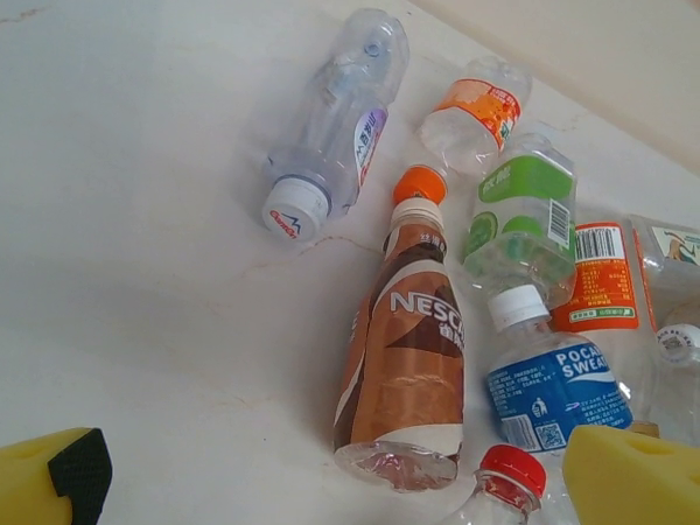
Reading the photo row by row from the top, which of the Pocari bottle at (x=554, y=391) or the white-capped bottle at (x=333, y=128) would you reach first?
The white-capped bottle.
If this photo were printed as a transparency, would the orange-label bottle at (x=484, y=106) appear on the left or right when viewed face-up?
Right.
Would the brown bottle at (x=403, y=362) need a longer hook than the orange-label bottle at (x=484, y=106) to pull it in to the camera?
No.
Turned a quarter turn clockwise, would the green-label bottle at (x=525, y=204) sit above the brown bottle at (x=403, y=362) in the picture?
No.
Which of the Pocari bottle at (x=554, y=391) or the brown bottle at (x=403, y=362) would come nearer the other if slid rightward in the camera's view?
The brown bottle.
